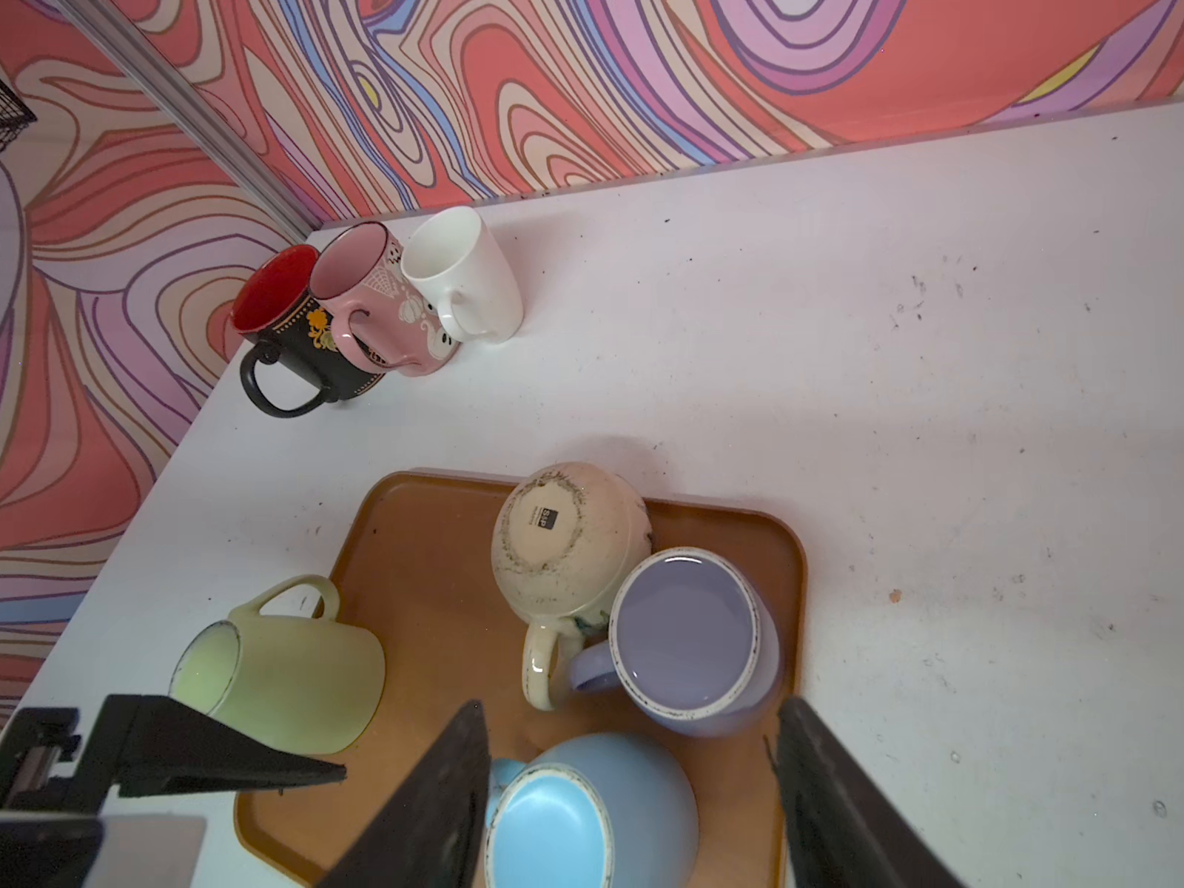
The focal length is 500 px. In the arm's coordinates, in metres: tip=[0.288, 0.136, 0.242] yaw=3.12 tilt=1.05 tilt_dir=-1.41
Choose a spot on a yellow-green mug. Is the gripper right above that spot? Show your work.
Yellow-green mug: pixel (288, 677)
Spot straight below the gripper: (750, 759)
Gap right in the picture: about -0.282 m
Gap up in the picture: about 0.040 m
Picture right, in the arm's axes = (cos(yaw), sin(yaw)) = (cos(3.12), sin(3.12)) = (-1.000, 0.022)
Picture up, in the arm's axes = (-sin(yaw), cos(yaw)) = (-0.022, -1.000)
Move = gap right * picture right + gap up * picture up = -0.282 * (-1.000, 0.022) + 0.040 * (-0.022, -1.000) = (0.281, -0.046) m
Target = tip + move = (0.288, 0.136) + (0.281, -0.046) = (0.569, 0.090) m
Length of the move = sqrt(0.281^2 + (-0.046)^2) = 0.285 m
Lined up (within 0.02 m)? 0.285 >= 0.02, so no
